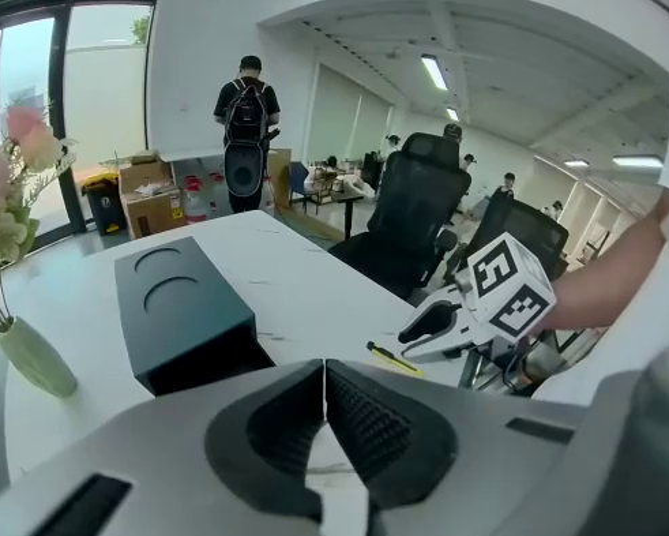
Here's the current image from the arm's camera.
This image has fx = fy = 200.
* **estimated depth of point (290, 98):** 249.4cm
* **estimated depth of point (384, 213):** 130.7cm
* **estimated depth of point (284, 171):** 303.3cm
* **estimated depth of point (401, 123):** 495.8cm
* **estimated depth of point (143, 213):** 127.9cm
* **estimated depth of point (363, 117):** 415.1cm
